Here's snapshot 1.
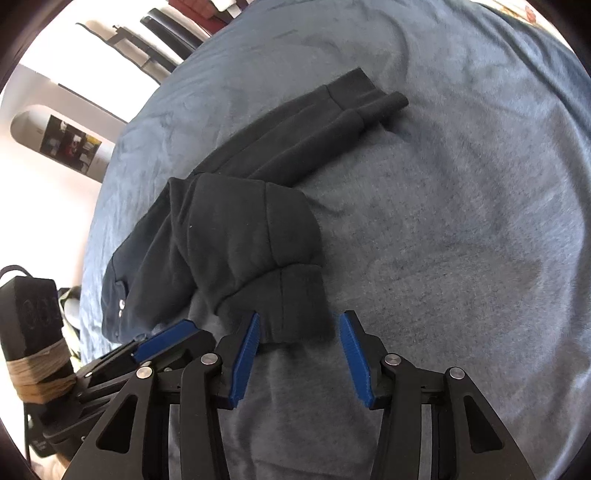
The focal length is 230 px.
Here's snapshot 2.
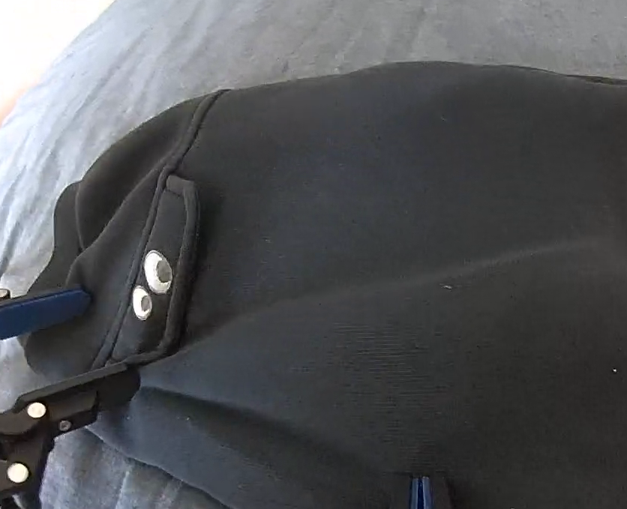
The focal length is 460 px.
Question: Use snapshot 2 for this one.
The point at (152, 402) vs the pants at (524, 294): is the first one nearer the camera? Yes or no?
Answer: No.

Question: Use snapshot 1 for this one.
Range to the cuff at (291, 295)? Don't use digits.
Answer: Five inches.

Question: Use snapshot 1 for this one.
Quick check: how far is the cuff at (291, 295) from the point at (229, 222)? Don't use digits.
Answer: Three inches.

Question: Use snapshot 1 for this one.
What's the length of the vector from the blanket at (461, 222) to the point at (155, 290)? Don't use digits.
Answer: Eleven inches.

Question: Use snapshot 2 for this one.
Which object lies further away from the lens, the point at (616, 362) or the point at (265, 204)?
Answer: The point at (265, 204).

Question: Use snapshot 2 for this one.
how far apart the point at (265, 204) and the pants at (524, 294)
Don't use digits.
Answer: Four inches.

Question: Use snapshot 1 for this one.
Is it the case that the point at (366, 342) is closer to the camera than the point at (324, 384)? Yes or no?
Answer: Yes.

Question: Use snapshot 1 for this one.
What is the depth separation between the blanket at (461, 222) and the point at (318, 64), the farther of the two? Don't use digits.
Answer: Five inches.

